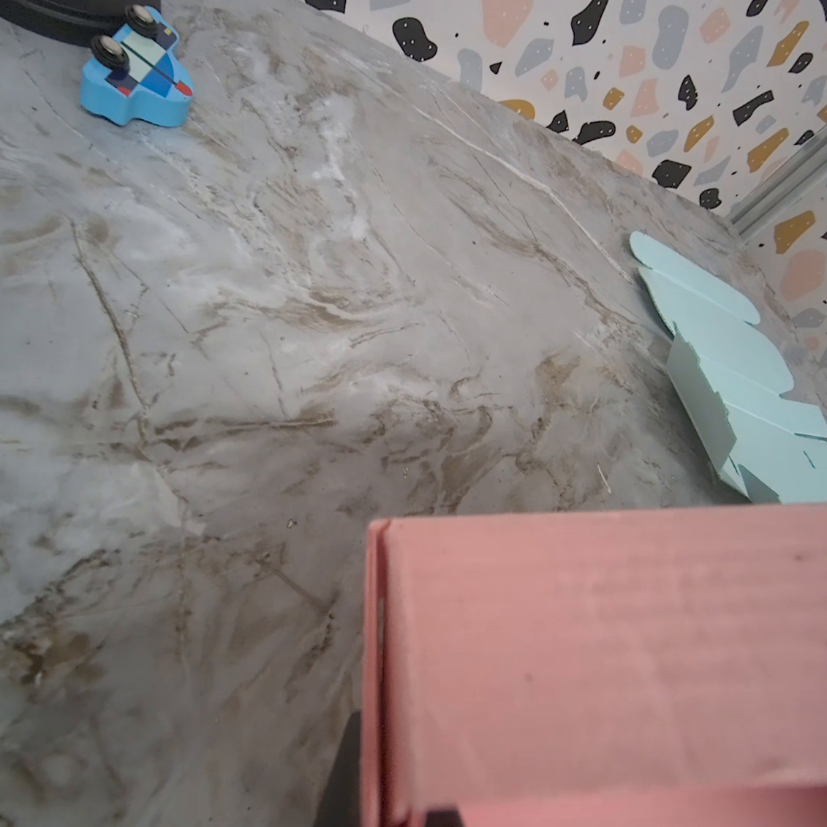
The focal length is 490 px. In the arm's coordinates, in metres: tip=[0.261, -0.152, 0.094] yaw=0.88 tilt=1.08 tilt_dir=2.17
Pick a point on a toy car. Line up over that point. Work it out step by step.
Toy car: at (136, 72)
Going straight down, the gripper lands at: (380, 747)
Offset right in the image ≈ -0.102 m
Offset up in the image ≈ 0.276 m
Image right, in the arm's axes = (cos(yaw), sin(yaw)) = (cos(0.88), sin(0.88)) = (0.637, 0.771)
Image up, in the arm's axes = (-sin(yaw), cos(yaw)) = (-0.771, 0.637)
Move = offset right × image right + offset up × image up = -0.102 × (0.637, 0.771) + 0.276 × (-0.771, 0.637) = (-0.278, 0.097) m
Goal = tip + move = (0.261, -0.152) + (-0.278, 0.097) = (-0.017, -0.055) m
Distance to move = √((-0.278)² + 0.097²) = 0.294 m
Lined up before the move (within 0.02 m)? 0.294 ≥ 0.02, so no
